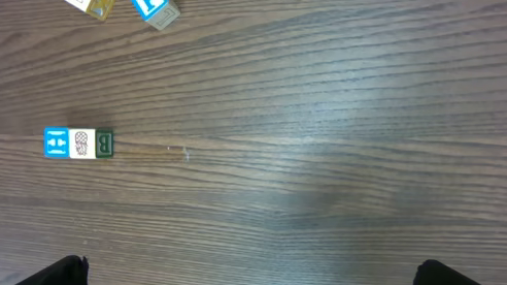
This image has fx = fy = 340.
(1) Is the green-faced cube at (104,133) left or right of the gripper, and by how much? A rough figure will do. Say it as you would aloud.
Solution: seven inches to the left
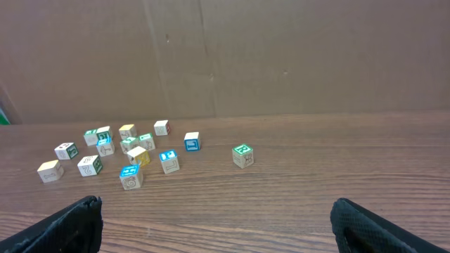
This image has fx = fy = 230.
(2) Is the blue-faced cube at (131,178) left or right of the gripper, and by how much? A rough figure will do. Say it as you would aloud.
Solution: six inches to the left
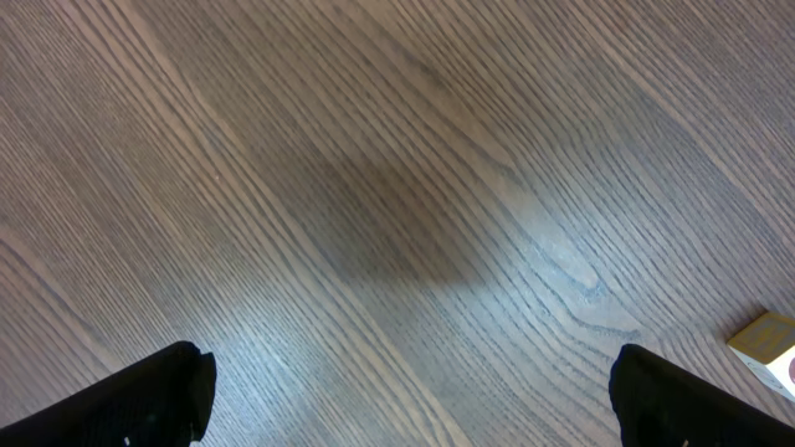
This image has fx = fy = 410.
(3) Is the wooden cube left or right of the gripper, and by how much? A rough figure will do. Say it as you would aloud.
Solution: eight inches to the right
